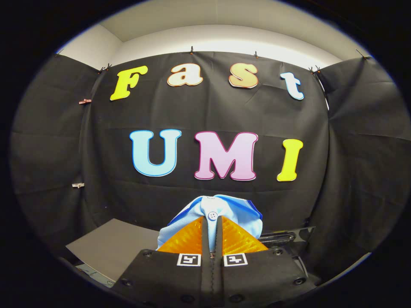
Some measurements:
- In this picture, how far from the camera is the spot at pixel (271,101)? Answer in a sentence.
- It's 75.6 centimetres away.
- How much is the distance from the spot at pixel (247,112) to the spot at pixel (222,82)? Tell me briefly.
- Roughly 27.3 centimetres.
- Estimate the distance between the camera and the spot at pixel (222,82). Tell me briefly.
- Approximately 76.2 centimetres.
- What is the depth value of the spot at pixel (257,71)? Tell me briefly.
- Somewhere near 75.0 centimetres.
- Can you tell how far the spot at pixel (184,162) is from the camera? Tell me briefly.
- Somewhere near 79.1 centimetres.
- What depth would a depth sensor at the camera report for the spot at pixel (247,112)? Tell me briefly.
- Approximately 76.6 centimetres.
